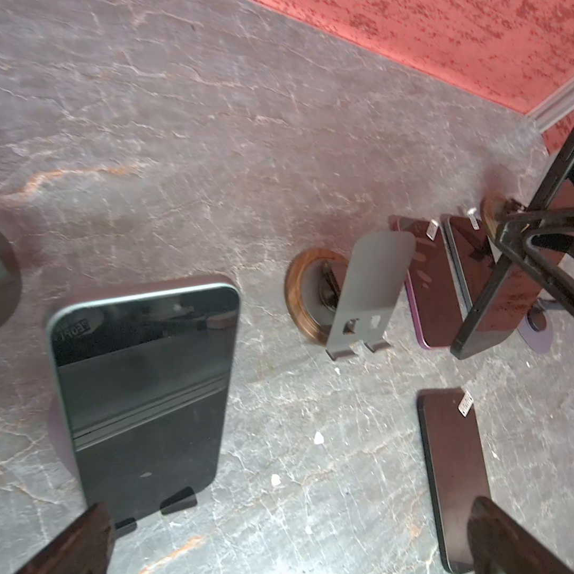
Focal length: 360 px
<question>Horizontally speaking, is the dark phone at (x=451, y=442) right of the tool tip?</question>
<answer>Yes.</answer>
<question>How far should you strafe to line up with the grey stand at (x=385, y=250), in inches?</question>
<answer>I'd say 3.0 inches right.</answer>
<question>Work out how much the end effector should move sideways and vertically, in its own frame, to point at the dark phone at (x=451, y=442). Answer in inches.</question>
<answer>It's 6.4 inches right and 6.9 inches down.</answer>
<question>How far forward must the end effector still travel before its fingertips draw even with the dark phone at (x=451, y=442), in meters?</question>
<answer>0.199 meters in the pointing direction.</answer>
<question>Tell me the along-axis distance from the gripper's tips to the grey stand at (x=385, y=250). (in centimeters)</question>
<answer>Estimated 20.9 centimeters.</answer>
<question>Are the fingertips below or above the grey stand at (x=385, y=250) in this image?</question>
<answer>In the image, the fingertips are below the grey stand at (x=385, y=250).</answer>
